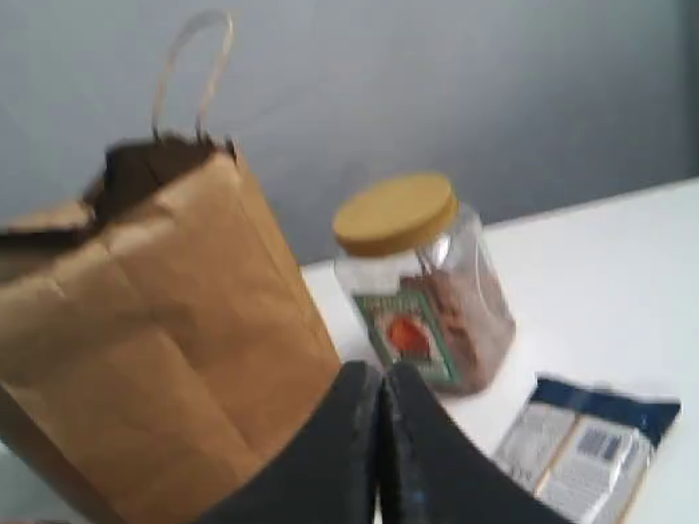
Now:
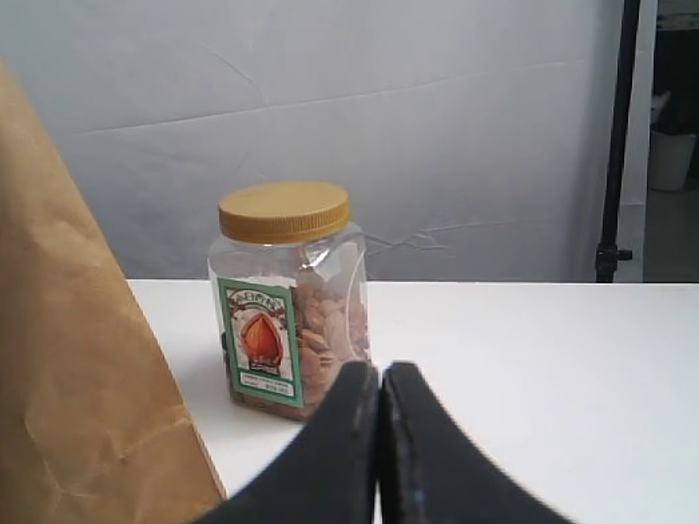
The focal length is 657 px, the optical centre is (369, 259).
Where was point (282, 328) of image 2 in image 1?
[422, 320]
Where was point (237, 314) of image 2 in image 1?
[378, 321]
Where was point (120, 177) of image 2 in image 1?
hidden
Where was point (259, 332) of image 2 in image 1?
[402, 330]
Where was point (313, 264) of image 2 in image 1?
[435, 260]
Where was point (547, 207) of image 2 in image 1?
[656, 93]
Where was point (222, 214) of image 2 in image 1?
[339, 238]
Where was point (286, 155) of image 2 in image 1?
[374, 119]
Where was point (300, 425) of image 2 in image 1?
[461, 404]
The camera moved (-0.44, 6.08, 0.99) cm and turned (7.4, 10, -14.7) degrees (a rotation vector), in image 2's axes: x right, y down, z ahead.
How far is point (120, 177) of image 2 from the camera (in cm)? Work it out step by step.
Match in image 1: hidden, so can't triangulate
Estimated depth ≈ 105.9 cm
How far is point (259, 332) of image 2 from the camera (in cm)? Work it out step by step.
Match in image 1: (402, 330)
Lens distortion: small
Without the rotation = (402, 330) rotated by (-7.4, -10, 14.7) degrees = (256, 409)
Disparity in y = 409 - 332 = 77 px
Pixels from centre = 409 - 259 = 150 px
Depth = (focal length × move down - pixels from centre × move ahead) / disparity = (657 × 6.08 - 150 × 0.99) / 77 = (3994.56 - 148.5) / 77 = 3846.06 / 77 = 49.9 cm
